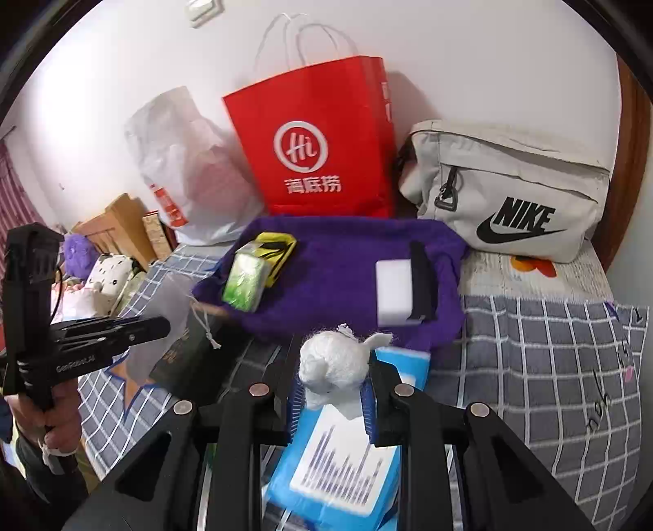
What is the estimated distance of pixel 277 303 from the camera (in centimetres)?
33.2

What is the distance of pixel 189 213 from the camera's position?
39.2cm

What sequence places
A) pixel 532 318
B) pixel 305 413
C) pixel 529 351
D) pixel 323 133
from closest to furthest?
1. pixel 305 413
2. pixel 529 351
3. pixel 532 318
4. pixel 323 133

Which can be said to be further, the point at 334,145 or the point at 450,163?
the point at 334,145

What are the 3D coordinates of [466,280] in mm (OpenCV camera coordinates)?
(178, 3, 299)

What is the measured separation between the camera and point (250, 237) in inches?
16.57

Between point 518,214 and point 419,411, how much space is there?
316 mm

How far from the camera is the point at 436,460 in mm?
45

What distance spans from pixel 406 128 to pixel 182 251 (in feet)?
1.712

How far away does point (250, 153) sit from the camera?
36.6 cm

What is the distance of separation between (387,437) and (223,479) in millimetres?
47

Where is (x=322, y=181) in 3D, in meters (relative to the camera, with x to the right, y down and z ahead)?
(-0.014, -0.147, 0.363)

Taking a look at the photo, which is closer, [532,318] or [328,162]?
[532,318]

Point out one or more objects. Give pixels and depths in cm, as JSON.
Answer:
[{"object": "purple cloth", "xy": [343, 270], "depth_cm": 35.4}, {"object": "white cotton wad", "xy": [333, 362], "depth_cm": 9.1}]

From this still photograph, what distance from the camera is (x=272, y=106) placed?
28.9 cm

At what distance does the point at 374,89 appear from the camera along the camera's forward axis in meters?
0.261

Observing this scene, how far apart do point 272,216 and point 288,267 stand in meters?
0.112

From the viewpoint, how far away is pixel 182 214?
39.7 cm
